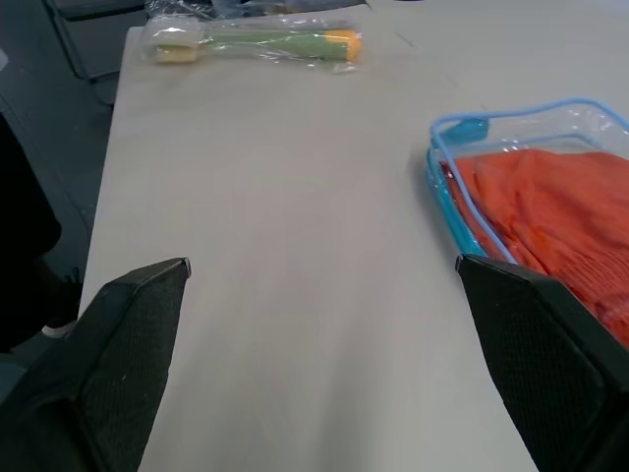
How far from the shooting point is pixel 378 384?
8.61 inches

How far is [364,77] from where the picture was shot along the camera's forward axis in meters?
0.472

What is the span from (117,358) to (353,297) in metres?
0.210

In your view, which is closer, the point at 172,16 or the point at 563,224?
the point at 563,224

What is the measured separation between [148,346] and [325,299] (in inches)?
7.60

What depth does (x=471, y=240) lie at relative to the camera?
256mm

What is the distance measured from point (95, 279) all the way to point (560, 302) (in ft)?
0.930

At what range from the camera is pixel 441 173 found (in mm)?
302

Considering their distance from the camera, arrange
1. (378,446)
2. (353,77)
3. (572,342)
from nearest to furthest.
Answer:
(572,342) < (378,446) < (353,77)

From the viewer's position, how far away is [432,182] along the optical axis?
0.309 m

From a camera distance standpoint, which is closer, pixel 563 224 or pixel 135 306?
pixel 135 306

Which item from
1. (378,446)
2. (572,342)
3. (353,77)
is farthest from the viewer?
(353,77)

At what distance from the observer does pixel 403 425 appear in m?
0.201

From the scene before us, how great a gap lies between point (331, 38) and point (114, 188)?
31.6cm

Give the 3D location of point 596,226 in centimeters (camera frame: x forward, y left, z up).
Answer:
(25.4, -19.2, 0.5)

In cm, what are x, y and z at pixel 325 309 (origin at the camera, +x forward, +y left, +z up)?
(25.6, -1.2, -4.9)

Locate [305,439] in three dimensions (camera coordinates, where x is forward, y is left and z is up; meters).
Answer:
(0.200, 0.001, -0.106)

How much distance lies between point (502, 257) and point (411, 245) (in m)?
0.066

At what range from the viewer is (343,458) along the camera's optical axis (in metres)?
0.193

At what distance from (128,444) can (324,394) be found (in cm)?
16.6

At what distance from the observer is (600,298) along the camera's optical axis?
0.222 metres

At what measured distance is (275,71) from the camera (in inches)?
18.87
